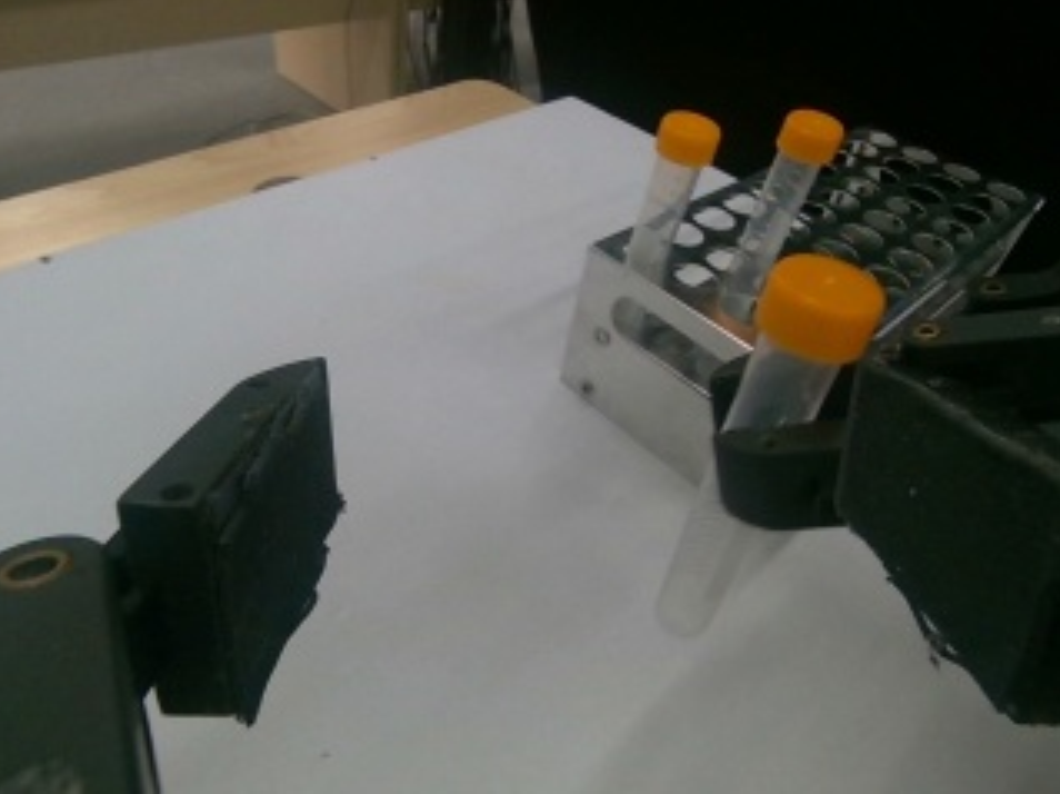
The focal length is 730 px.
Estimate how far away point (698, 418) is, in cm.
28.2
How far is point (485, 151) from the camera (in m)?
0.494
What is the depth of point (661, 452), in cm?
30.6
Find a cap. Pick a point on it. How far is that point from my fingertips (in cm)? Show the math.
Where the fingertips would meet: at (577, 406), depth ~ 11.2 cm
Cap: at (821, 308), depth ~ 12.8 cm
Forward = object depth - fingertip depth = 12.8 - 11.2 = 1.6 cm
Right of the fingertips ~ 4.5 cm
Down from the fingertips ~ -1.7 cm
Distance = sqrt(forward**2 + right**2 + down**2) = sqrt(1.6**2 + 4.5**2 + (-1.7)**2) = 5.1 cm
